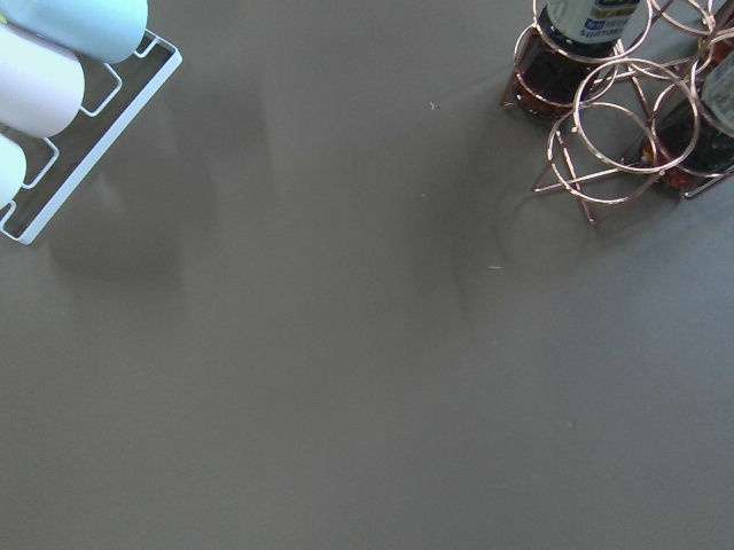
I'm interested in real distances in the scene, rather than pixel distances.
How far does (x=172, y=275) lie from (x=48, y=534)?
8.89 inches

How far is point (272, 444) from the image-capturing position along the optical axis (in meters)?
0.431

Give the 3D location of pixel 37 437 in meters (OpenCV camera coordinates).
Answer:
(-0.271, 0.131, 0.436)

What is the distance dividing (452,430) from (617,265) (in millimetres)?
201

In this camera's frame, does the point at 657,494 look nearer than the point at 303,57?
Yes

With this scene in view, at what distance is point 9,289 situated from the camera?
0.466 metres

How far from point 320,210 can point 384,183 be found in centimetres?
6.3

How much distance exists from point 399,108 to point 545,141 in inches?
5.40

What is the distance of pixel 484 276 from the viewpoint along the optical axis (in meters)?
0.460

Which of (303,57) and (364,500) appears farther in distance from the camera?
(303,57)

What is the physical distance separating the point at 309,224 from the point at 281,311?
0.081m

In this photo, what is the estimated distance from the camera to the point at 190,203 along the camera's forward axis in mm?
481

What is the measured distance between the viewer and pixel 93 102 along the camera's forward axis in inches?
19.77

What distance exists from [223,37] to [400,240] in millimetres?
269

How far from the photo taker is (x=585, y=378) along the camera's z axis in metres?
0.438

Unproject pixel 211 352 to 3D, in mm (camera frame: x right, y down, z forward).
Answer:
(-131, 63, 449)

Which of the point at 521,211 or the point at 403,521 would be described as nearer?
the point at 403,521

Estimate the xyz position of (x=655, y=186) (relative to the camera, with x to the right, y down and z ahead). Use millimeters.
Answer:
(257, -82, 476)

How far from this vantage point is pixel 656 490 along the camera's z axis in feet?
1.367

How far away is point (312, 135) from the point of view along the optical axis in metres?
0.494

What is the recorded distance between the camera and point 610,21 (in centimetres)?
36.4
